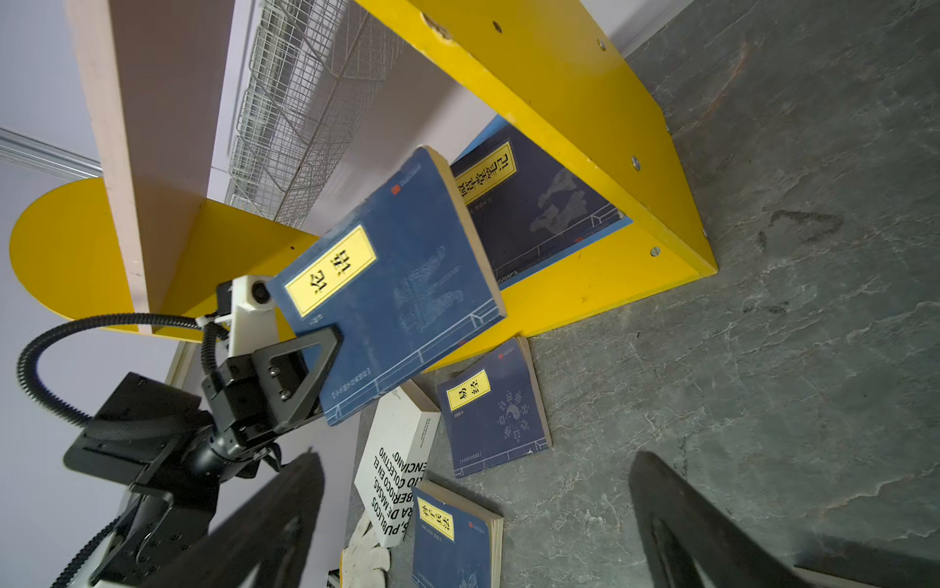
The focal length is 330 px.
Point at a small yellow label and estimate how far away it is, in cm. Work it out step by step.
Position in the image: (340, 264)
Edge pixels: (319, 256), (343, 286)
Span in the image = sqrt((343 - 319)^2 + (286 - 256)^2) = 38 px
True span: about 3.1 cm
Distance from the camera = focal length * true span / span in the image = 330 * 3.1 / 38 = 26.9 cm
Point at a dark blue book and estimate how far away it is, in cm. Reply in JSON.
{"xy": [458, 531], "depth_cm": 44.2}
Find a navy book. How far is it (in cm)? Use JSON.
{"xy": [536, 211], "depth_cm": 27.3}
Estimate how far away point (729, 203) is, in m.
0.304
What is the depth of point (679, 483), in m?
0.077
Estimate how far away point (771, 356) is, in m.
0.254
